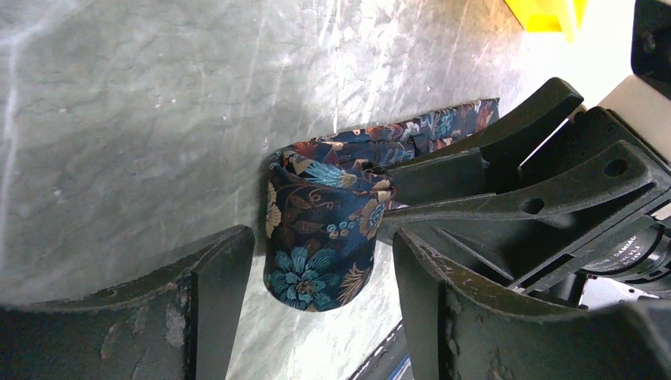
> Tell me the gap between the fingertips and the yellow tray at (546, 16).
Roughly 41.4 cm
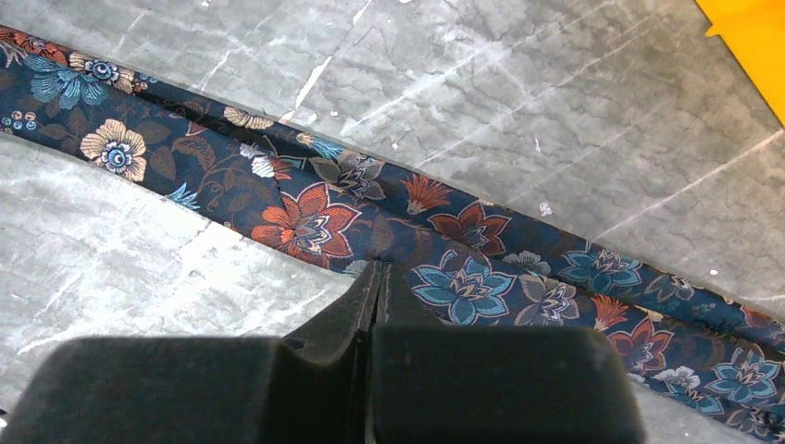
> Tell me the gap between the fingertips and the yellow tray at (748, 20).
Roughly 17.0 cm
